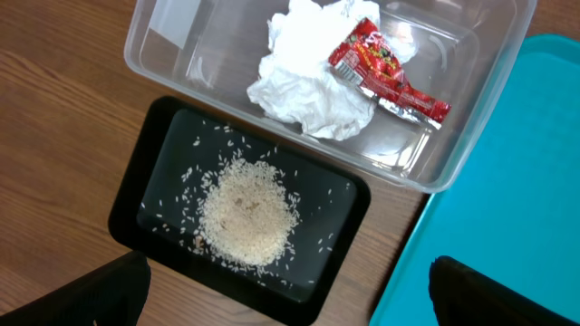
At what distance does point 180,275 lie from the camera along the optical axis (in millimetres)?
388

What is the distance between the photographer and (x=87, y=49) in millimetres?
390

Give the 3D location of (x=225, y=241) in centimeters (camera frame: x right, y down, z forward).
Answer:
(-8.4, 9.8, 37.4)

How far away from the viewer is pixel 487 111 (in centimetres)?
23.6

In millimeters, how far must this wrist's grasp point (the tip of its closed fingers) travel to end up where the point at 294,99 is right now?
263

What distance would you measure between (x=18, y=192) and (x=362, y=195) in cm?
47.6

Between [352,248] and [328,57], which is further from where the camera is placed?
[352,248]

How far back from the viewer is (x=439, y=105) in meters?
0.289

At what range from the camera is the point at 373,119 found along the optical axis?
1.125 ft

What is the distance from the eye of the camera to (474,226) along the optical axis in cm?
33.7

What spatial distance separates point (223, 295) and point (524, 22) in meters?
0.421

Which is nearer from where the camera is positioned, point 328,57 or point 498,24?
point 498,24

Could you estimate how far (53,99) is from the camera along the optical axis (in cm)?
40.0

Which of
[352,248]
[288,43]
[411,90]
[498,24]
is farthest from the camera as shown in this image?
[352,248]

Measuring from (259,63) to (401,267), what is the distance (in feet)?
0.981

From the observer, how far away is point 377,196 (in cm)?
35.2

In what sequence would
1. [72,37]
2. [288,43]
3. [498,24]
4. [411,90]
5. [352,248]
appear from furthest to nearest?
[72,37] → [352,248] → [288,43] → [411,90] → [498,24]

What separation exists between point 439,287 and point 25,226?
537 millimetres

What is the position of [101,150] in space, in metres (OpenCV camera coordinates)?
(-0.256, -0.018, 0.393)

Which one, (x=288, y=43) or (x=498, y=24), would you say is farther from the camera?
(x=288, y=43)

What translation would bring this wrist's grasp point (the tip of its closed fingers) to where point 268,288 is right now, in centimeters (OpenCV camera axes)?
(-2.8, 12.4, 27.7)

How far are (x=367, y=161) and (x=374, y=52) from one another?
0.121 m

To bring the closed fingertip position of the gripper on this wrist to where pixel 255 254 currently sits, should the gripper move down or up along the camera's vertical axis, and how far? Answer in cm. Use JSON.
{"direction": "down", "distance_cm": 8.0}

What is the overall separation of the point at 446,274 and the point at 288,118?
0.891 ft

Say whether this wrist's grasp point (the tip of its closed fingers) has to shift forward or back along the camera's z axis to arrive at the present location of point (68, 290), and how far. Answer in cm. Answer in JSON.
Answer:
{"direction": "back", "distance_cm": 3.0}

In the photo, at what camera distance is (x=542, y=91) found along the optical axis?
1.057ft

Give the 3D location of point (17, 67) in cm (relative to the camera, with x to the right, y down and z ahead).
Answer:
(-38.0, -13.5, 40.5)
